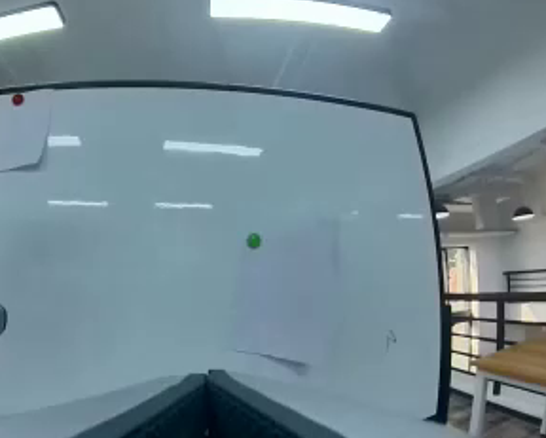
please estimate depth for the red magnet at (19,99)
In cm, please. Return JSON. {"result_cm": 48.5}
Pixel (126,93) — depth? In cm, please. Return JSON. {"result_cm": 57.7}
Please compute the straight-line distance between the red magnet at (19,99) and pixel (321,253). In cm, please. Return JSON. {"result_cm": 80.0}
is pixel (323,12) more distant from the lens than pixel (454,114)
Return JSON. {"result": false}
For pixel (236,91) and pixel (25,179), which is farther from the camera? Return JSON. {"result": "pixel (236,91)"}
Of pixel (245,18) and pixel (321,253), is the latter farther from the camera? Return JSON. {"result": false}
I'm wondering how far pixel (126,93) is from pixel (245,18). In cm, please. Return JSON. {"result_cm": 150.0}
